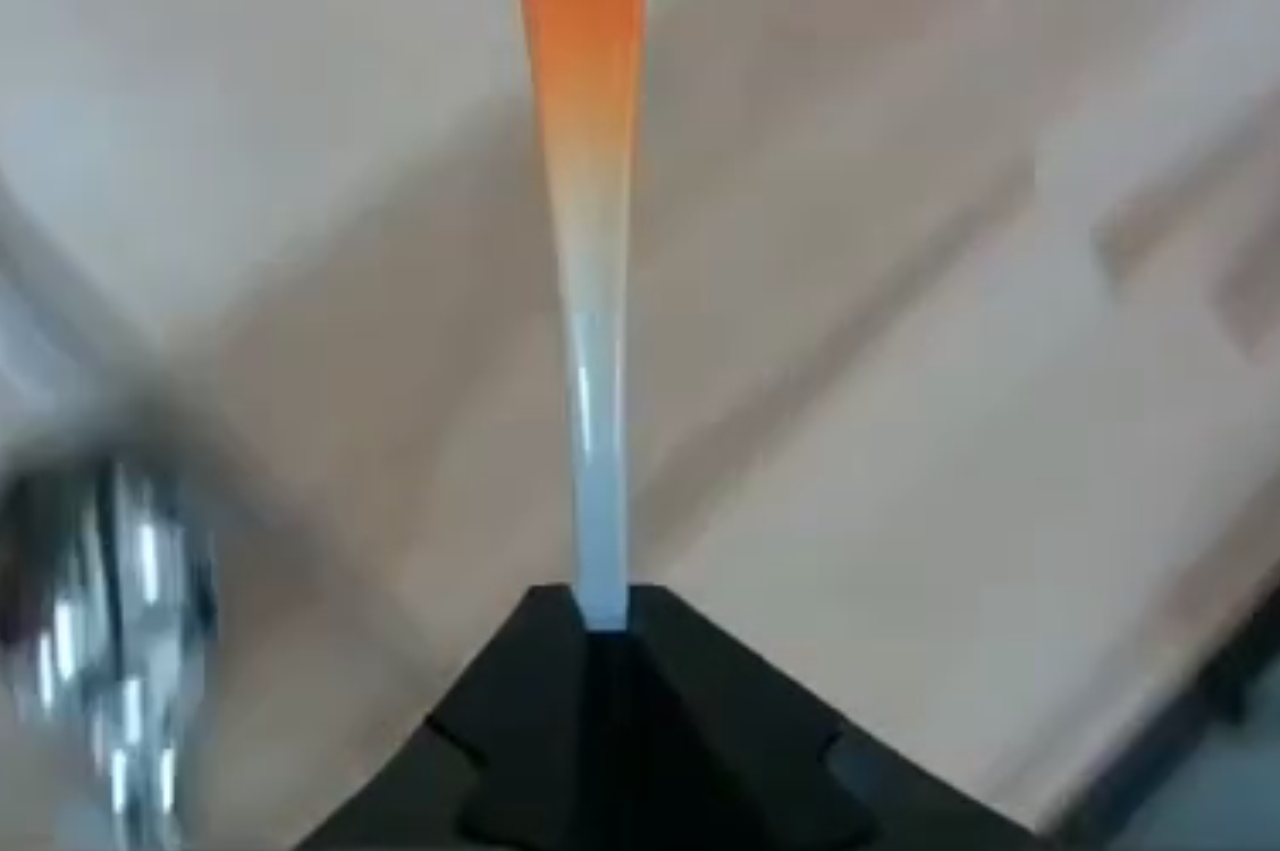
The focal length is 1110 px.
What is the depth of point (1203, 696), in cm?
30.4
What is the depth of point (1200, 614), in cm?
30.5
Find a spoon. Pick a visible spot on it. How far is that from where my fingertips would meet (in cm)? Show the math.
Where the fingertips would meet: at (603, 639), depth ≈ 11.0 cm
Spoon: at (100, 587), depth ≈ 23.0 cm
Ahead = object depth - fingertip depth = 23.0 - 11.0 = 12.0 cm
Right of the fingertips ≈ -9.4 cm
Down from the fingertips ≈ 1.0 cm
Straight-line distance = √(ahead² + right² + down²) = √(12.0² + (-9.4)² + 1.0²) = 15.3 cm
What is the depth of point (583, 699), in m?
0.080
